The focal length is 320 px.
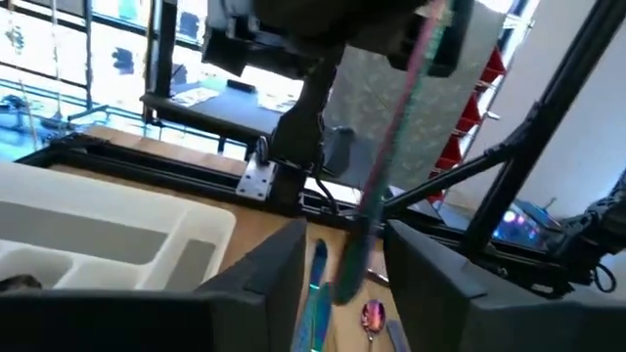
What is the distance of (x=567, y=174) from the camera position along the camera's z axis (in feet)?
9.011

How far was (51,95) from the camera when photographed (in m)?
2.876

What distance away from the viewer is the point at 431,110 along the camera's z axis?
2208 millimetres

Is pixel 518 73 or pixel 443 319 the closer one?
pixel 443 319

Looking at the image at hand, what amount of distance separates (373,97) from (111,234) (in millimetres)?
1921

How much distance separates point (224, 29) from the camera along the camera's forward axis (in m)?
0.199

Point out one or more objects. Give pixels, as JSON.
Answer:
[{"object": "slim pink-green handle", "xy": [388, 147]}]

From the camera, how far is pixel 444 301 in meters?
0.065

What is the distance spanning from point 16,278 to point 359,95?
2.007 metres

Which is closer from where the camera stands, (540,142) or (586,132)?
(540,142)

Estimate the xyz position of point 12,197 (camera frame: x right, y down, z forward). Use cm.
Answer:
(-37.3, 2.2, 38.5)

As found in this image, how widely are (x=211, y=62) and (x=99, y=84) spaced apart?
3.359m

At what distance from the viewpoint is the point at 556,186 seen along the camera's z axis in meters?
2.789

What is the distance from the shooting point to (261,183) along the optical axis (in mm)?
566

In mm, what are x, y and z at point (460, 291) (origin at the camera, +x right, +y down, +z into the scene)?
(28, 22, 60)

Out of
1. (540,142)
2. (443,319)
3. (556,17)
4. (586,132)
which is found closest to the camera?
(443,319)

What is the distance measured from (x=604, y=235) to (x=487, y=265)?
24.0 centimetres

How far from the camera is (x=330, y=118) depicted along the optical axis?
2133mm
